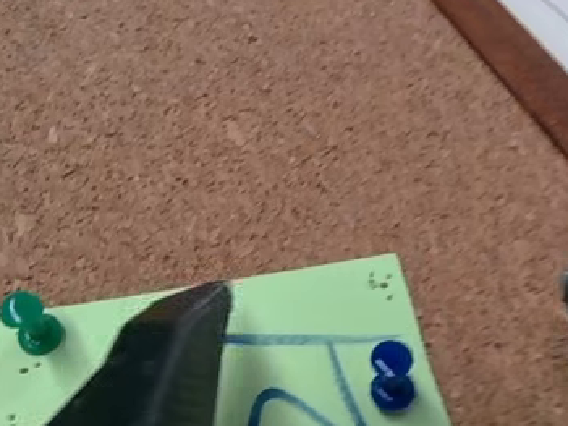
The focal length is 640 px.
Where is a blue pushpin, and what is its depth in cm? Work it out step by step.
Location: (392, 366)
Edges: (394, 340), (394, 412)
Size in pixels = 412 - 340 = 72 px
Physical size ≈ 1.2 cm
Depth = focal length × physical size / size in pixels = 640 × 1.2 / 72 = 10.7 cm
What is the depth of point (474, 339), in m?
0.119
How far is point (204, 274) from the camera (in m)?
0.122
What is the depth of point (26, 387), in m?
0.106
